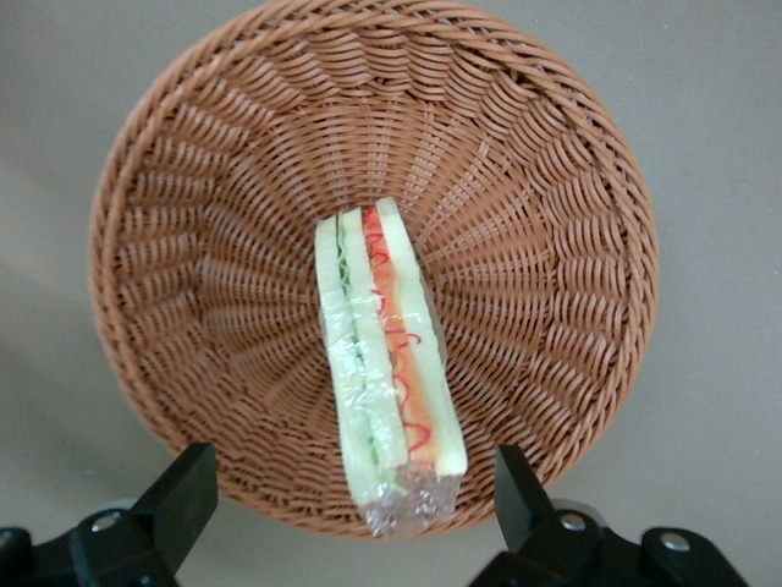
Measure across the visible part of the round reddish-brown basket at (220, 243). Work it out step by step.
Physical span ≈ 28.8 cm
Opposite edges: (92, 268), (657, 268)
Span in pixels = 657 - 92 = 565 px
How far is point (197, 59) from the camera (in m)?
0.215
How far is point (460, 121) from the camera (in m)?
0.261
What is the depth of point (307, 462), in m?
0.303
